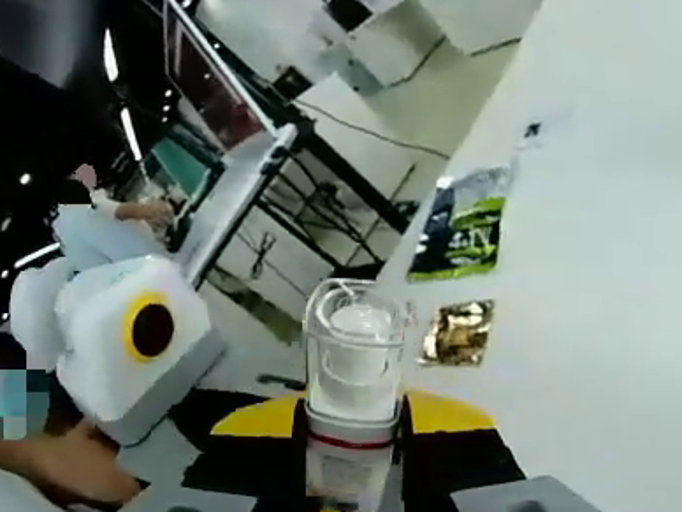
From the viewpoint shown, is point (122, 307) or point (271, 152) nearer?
point (122, 307)

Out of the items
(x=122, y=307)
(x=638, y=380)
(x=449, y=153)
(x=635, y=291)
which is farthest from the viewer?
(x=449, y=153)

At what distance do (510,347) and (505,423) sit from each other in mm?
61

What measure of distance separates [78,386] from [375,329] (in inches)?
4.78

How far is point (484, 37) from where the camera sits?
2.297 m

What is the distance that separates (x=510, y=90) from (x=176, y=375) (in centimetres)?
55.5

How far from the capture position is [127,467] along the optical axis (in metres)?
0.118

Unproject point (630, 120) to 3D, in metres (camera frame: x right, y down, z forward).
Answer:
(0.294, -0.133, 0.274)

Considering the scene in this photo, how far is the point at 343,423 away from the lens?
93 millimetres

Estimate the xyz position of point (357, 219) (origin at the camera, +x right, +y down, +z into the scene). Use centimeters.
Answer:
(9.7, -21.4, 214.8)

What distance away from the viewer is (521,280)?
28.9cm

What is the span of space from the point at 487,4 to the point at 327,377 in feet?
9.209

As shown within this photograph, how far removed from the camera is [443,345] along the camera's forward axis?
0.310 m

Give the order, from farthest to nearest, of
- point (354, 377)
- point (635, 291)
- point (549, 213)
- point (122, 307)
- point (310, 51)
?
1. point (310, 51)
2. point (549, 213)
3. point (635, 291)
4. point (122, 307)
5. point (354, 377)

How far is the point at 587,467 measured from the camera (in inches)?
6.28

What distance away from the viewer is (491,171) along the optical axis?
1.323 ft

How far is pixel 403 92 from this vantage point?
3190mm

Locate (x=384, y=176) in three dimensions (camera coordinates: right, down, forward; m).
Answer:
(0.245, -0.451, 2.080)

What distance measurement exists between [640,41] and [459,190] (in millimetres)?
343

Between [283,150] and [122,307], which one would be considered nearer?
[122,307]

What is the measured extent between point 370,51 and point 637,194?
355.3 cm

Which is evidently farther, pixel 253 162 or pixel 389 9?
pixel 389 9

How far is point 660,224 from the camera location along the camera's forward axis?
0.675 ft
